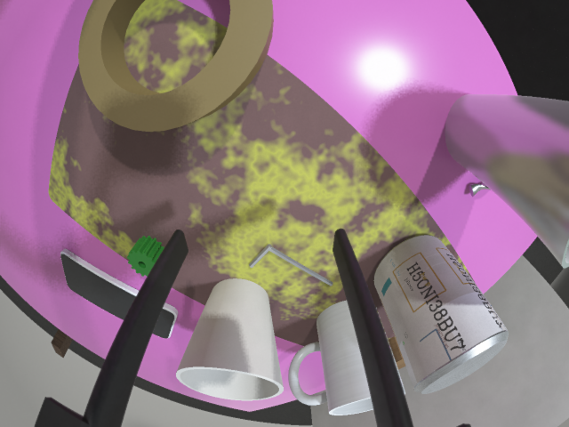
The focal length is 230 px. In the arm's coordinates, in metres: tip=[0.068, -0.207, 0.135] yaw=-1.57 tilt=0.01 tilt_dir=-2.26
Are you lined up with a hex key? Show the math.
Hex key: at (290, 261)
Spot straight below the gripper: (264, 188)
Gap right in the picture: about 0.018 m
Gap up in the picture: about -0.059 m
Picture right, in the arm's axes = (cos(yaw), sin(yaw)) = (cos(-1.57), sin(-1.57)) = (0.001, -1.000)
Picture up, in the arm's axes = (-sin(yaw), cos(yaw)) = (1.000, 0.001)
Move = gap right * picture right + gap up * picture up = 0.018 * (0.001, -1.000) + (-0.059) * (1.000, 0.001) = (-0.059, -0.018) m
New position = tip + move = (0.068, -0.207) + (-0.059, -0.018) = (0.009, -0.225) m
Distance to move = sqrt((-0.059)^2 + (-0.018)^2) = 0.062 m
Lined up (within 0.02 m)? 0.062 >= 0.02, so no
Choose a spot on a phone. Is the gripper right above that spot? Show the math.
Phone: at (109, 292)
Spot straight below the gripper: (264, 188)
Gap right in the picture: about -0.175 m
Gap up in the picture: about -0.109 m
Picture right, in the arm's axes = (cos(yaw), sin(yaw)) = (cos(-1.57), sin(-1.57)) = (0.001, -1.000)
Picture up, in the arm's axes = (-sin(yaw), cos(yaw)) = (1.000, 0.001)
Move = gap right * picture right + gap up * picture up = -0.175 * (0.001, -1.000) + (-0.109) * (1.000, 0.001) = (-0.109, 0.175) m
New position = tip + move = (0.068, -0.207) + (-0.109, 0.175) = (-0.041, -0.032) m
Distance to move = sqrt((-0.109)^2 + 0.175^2) = 0.206 m
Lined up (within 0.02 m)? 0.206 >= 0.02, so no
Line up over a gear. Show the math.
Gear: at (144, 253)
Spot straight below the gripper: (264, 188)
Gap right in the picture: about -0.090 m
Gap up in the picture: about -0.040 m
Picture right, in the arm's axes = (cos(yaw), sin(yaw)) = (cos(-1.57), sin(-1.57)) = (0.001, -1.000)
Picture up, in the arm's axes = (-sin(yaw), cos(yaw)) = (1.000, 0.001)
Move = gap right * picture right + gap up * picture up = -0.090 * (0.001, -1.000) + (-0.040) * (1.000, 0.001) = (-0.040, 0.090) m
New position = tip + move = (0.068, -0.207) + (-0.040, 0.090) = (0.028, -0.117) m
Distance to move = sqrt((-0.040)^2 + 0.090^2) = 0.098 m
Lined up before moving (within 0.02 m)? 0.098 >= 0.02, so no
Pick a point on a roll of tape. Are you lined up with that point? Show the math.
Roll of tape: at (186, 100)
Spot straight below the gripper: (264, 188)
Gap right in the picture: about -0.035 m
Gap up in the picture: about 0.059 m
Picture right, in the arm's axes = (cos(yaw), sin(yaw)) = (cos(-1.57), sin(-1.57)) = (0.001, -1.000)
Picture up, in the arm's axes = (-sin(yaw), cos(yaw)) = (1.000, 0.001)
Move = gap right * picture right + gap up * picture up = -0.035 * (0.001, -1.000) + 0.059 * (1.000, 0.001) = (0.059, 0.035) m
New position = tip + move = (0.068, -0.207) + (0.059, 0.035) = (0.127, -0.172) m
Distance to move = sqrt(0.059^2 + 0.035^2) = 0.069 m
Lined up (within 0.02 m)? 0.069 >= 0.02, so no
